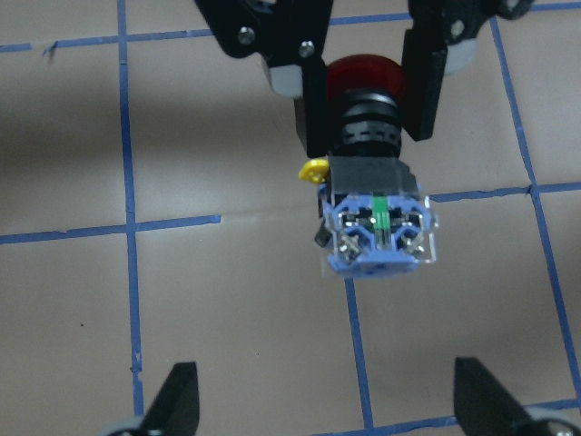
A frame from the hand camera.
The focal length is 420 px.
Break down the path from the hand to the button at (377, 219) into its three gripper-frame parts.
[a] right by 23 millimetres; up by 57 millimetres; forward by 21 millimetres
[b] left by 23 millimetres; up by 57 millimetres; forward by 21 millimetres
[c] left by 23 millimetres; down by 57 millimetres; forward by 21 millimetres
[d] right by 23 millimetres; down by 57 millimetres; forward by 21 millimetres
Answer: a
